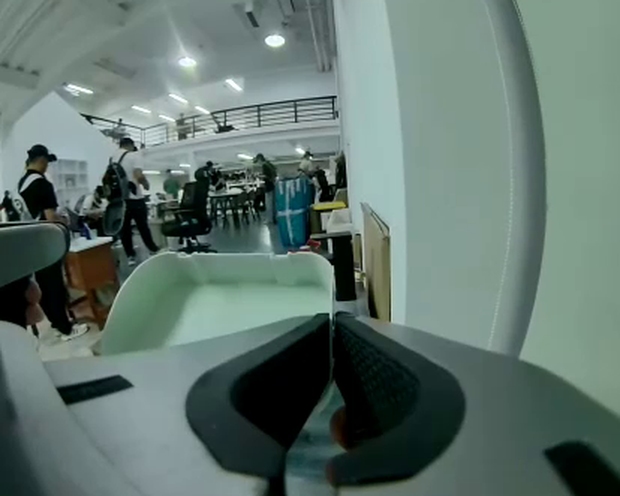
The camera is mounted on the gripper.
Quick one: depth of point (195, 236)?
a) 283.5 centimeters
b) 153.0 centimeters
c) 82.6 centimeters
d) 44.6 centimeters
a

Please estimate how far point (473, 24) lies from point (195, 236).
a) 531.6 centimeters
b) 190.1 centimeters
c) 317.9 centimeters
c

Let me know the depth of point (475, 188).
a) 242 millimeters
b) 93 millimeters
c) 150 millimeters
a

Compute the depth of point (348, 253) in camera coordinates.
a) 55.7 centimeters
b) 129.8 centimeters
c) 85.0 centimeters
a

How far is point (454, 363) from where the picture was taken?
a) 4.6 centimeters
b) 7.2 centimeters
b

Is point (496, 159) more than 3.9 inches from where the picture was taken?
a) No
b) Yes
b

